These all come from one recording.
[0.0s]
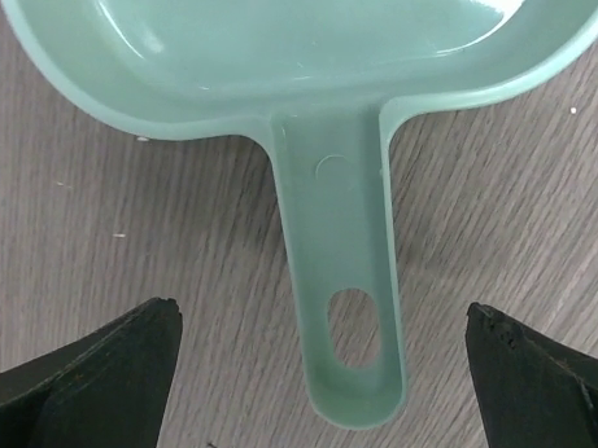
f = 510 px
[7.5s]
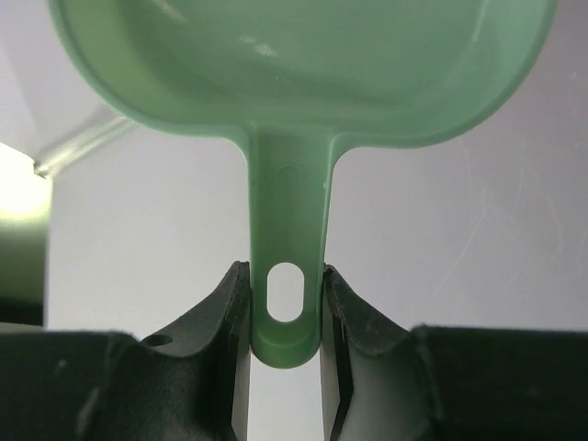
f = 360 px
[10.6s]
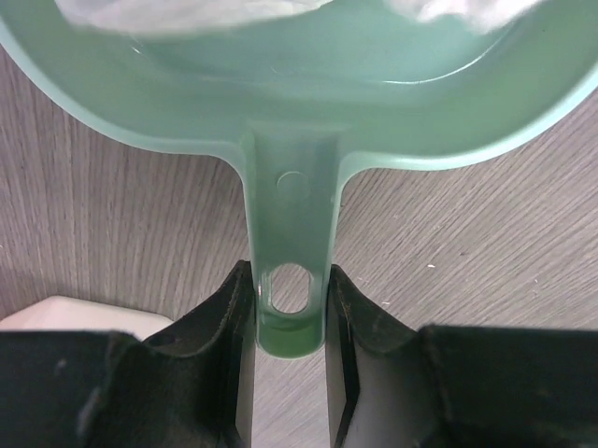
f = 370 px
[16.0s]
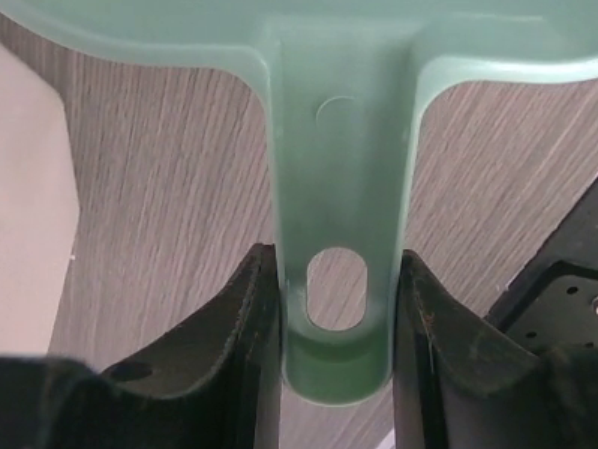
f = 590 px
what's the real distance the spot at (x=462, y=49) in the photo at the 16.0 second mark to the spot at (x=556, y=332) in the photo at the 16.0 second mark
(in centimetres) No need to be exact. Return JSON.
{"value_cm": 29}
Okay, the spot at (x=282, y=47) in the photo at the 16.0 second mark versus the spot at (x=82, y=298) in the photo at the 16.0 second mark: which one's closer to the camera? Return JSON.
{"value": "spot at (x=282, y=47) in the photo at the 16.0 second mark"}
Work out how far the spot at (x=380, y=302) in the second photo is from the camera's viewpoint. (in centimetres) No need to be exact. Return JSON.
{"value_cm": 38}
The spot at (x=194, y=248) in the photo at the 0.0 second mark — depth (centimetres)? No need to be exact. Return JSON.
{"value_cm": 17}
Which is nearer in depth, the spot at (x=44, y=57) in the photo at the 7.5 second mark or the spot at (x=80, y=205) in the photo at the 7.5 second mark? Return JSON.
{"value": "spot at (x=44, y=57) in the photo at the 7.5 second mark"}
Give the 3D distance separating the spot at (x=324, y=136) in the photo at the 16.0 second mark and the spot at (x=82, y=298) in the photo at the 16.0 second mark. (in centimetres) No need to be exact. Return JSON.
{"value_cm": 24}
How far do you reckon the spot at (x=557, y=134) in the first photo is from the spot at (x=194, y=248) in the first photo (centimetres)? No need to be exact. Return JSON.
{"value_cm": 12}
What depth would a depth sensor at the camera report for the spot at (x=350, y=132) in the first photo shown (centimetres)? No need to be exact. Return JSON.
{"value_cm": 11}
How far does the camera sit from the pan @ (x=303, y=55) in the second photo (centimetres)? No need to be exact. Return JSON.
{"value_cm": 11}
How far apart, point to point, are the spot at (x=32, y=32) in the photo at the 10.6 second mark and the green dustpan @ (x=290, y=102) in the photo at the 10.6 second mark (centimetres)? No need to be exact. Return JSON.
{"value_cm": 7}
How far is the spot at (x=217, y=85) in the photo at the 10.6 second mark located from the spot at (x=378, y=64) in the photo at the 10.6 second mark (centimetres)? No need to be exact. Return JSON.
{"value_cm": 5}
